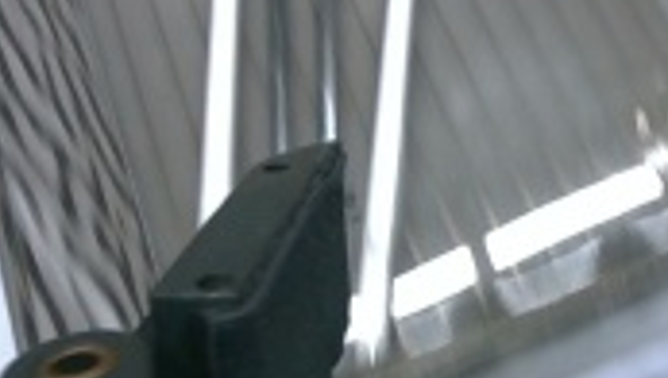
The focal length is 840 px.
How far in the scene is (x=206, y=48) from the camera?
0.770 ft

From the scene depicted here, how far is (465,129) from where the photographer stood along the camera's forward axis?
0.214 meters

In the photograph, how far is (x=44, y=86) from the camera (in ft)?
0.626

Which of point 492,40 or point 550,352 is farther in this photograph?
point 492,40

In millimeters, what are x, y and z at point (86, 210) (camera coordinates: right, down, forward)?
(-49, 4, 184)

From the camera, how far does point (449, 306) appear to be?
0.652 ft

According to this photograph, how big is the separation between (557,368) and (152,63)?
0.436ft

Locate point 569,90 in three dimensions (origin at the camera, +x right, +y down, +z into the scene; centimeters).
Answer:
(6.2, -2.6, 21.4)

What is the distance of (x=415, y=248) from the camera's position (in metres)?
0.205

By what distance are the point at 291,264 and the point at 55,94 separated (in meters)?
0.132

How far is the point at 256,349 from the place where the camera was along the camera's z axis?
7.2cm

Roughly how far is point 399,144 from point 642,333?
2.99 inches

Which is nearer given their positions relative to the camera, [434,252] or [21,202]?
[21,202]

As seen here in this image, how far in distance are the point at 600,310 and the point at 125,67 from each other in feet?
0.459

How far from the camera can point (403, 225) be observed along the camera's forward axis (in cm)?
20.7

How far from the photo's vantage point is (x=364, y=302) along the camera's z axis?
199 mm

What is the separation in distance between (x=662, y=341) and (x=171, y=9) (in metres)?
0.157

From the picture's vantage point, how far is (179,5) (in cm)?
24.2

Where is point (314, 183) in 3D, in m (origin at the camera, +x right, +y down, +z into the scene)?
(-0.002, -0.001, 0.094)

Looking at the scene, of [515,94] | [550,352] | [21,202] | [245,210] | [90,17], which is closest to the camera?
[245,210]

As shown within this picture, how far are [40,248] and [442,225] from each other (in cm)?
9.2

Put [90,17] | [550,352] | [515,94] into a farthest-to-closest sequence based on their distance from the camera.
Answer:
[90,17] > [515,94] > [550,352]

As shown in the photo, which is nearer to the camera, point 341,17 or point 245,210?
point 245,210
